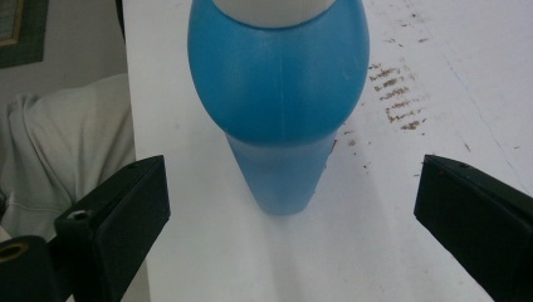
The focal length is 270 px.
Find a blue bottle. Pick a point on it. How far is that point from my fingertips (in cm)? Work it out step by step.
Where the fingertips would meet: at (287, 166), depth: about 11.2 cm
Blue bottle: at (278, 77), depth: about 6.3 cm
Forward = object depth - fingertip depth = 6.3 - 11.2 = -4.9 cm
Right of the fingertips: about -0.6 cm
Down from the fingertips: about -2.3 cm
Straight-line distance = sqrt(forward^2 + right^2 + down^2) = sqrt((-4.9)^2 + (-0.6)^2 + (-2.3)^2) = 5.4 cm
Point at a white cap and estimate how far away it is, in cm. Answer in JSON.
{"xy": [270, 14], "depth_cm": 5.5}
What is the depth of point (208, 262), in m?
0.207
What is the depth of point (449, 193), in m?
0.080
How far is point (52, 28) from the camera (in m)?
1.156
